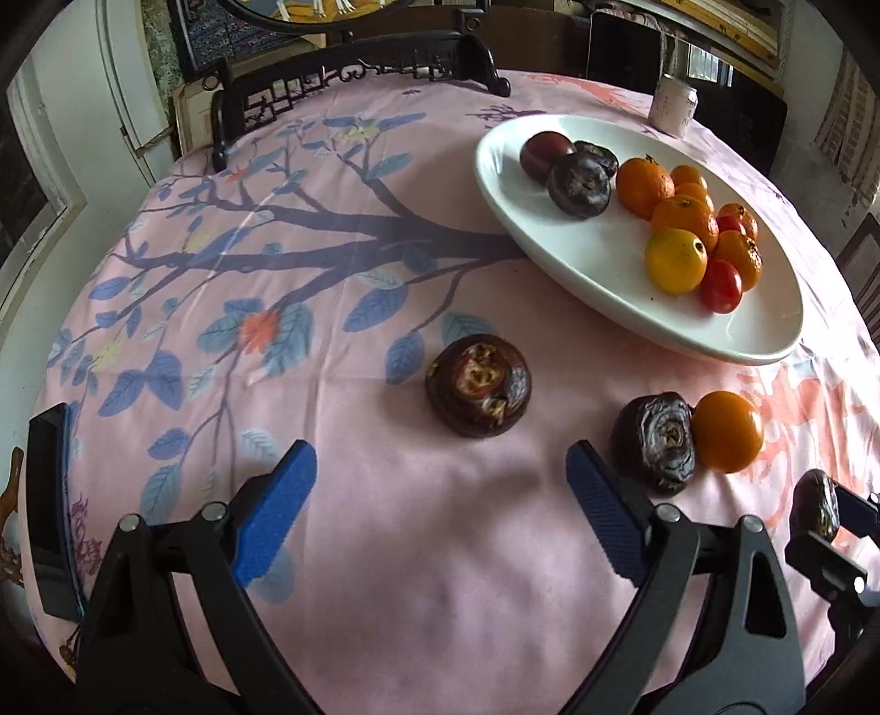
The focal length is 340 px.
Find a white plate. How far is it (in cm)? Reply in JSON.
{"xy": [594, 257], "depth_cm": 17.1}
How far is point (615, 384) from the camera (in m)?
0.139
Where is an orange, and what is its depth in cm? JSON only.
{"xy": [643, 182], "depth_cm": 17.4}
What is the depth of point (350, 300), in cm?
16.6
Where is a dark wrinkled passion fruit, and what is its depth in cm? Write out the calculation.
Pixel: (478, 383)
Edge pixels: (444, 349), (516, 421)
Size in pixels = √((516 − 444)² + (421 − 349)²) = 102 px
True size ≈ 3.9 cm
Distance = focal length × true size ÷ size in pixels = 340 × 3.9 ÷ 102 = 13.0 cm
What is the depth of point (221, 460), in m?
0.121
